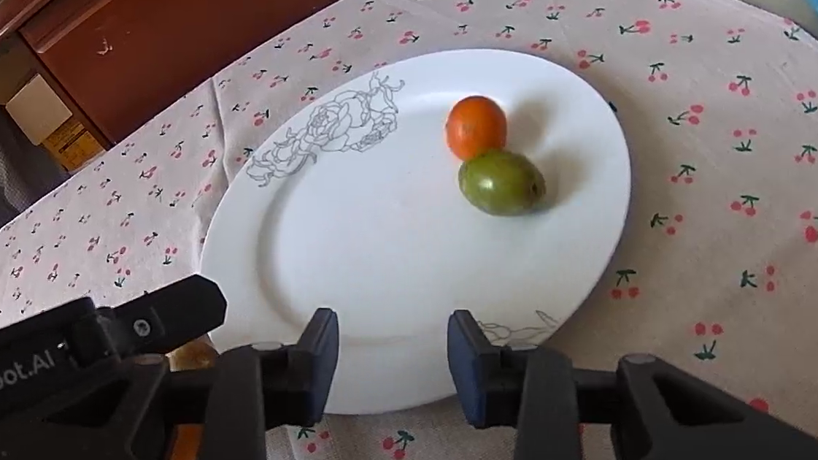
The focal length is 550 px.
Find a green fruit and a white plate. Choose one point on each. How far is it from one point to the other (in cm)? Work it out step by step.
Green fruit: at (502, 182), depth ~ 20.4 cm
White plate: at (348, 212), depth ~ 25.8 cm
Offset in the image plane ~ 6.3 cm
Depth offset = 25.8 - 20.4 = 5.4 cm
Straight-line distance = sqrt(offset in the image plane**2 + depth offset**2) = sqrt(6.3**2 + 5.4**2) = 8.3 cm
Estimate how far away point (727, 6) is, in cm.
23.3
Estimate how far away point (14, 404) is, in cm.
8.8
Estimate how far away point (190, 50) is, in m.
0.44
